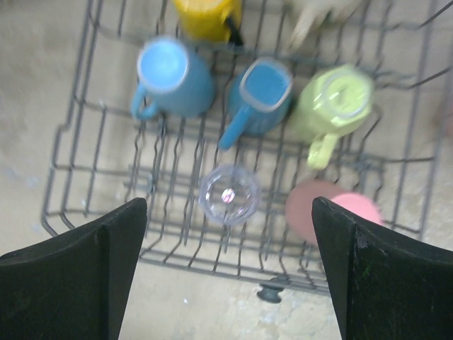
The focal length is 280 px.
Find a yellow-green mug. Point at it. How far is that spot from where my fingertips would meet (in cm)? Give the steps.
Where the fingertips would meet: pixel (229, 203), depth ≈ 15.0 cm
Yellow-green mug: pixel (334, 105), depth ≈ 28.3 cm
Ahead = object depth − fingertip depth = 28.3 − 15.0 = 13.3 cm
Right of the fingertips ≈ 10.6 cm
Down from the fingertips ≈ -8.5 cm
Total distance = √(ahead² + right² + down²) = √(13.3² + 10.6² + (-8.5)²) = 19.0 cm
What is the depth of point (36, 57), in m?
0.414
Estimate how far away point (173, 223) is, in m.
0.404
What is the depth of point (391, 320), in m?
0.078
